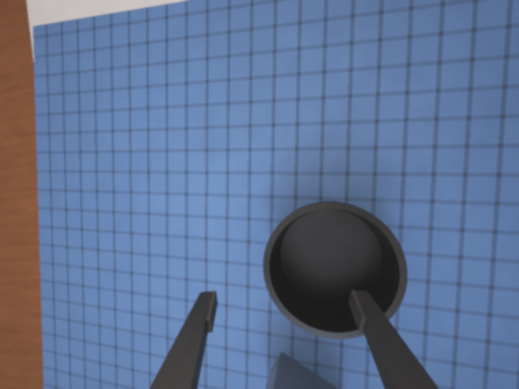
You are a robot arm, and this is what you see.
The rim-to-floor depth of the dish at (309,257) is 28 millimetres.
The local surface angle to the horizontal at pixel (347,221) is 0°.
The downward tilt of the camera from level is 76°.
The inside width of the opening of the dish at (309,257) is 74 millimetres.
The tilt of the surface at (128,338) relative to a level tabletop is 0°.
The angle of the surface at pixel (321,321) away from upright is 3°.
